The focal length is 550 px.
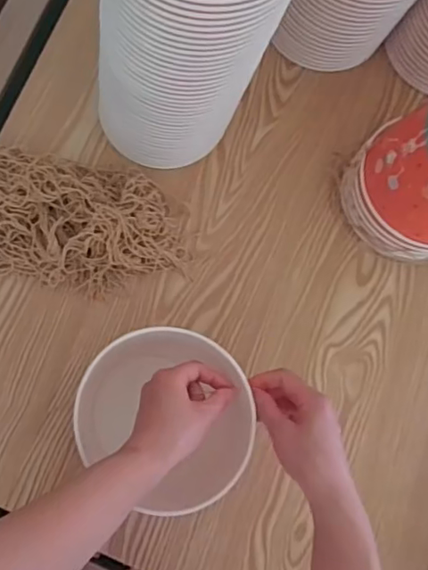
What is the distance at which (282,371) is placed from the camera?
528 mm

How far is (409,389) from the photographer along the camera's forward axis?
0.70 metres

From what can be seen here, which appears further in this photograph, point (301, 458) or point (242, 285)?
point (242, 285)

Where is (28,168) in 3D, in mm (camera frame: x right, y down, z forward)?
(-212, -134, 595)

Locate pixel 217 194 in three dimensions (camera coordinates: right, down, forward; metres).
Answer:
(0.000, -0.113, 0.690)

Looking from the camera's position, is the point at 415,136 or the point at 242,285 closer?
the point at 415,136

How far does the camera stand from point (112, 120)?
2.020 feet

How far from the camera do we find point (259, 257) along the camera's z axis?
26.95 inches

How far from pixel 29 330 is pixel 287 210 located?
0.35 metres

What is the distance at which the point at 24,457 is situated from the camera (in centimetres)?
58.4

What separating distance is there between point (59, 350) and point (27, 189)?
0.19 meters

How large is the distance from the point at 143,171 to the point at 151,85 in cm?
16.3

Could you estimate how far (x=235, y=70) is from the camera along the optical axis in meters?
0.54

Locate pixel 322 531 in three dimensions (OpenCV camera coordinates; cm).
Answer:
(8.2, 19.5, 46.2)

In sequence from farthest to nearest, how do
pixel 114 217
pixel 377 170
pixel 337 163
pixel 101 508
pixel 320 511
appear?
pixel 337 163
pixel 377 170
pixel 114 217
pixel 320 511
pixel 101 508

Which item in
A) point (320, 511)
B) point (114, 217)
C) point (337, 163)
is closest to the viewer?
point (320, 511)

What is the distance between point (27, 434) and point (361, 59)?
2.052ft

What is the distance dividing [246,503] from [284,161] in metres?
0.41

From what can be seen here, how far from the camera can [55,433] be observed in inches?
23.56

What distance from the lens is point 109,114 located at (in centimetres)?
61.4

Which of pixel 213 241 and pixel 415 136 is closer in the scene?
pixel 415 136

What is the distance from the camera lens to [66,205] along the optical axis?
0.60m

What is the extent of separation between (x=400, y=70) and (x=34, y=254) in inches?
21.11
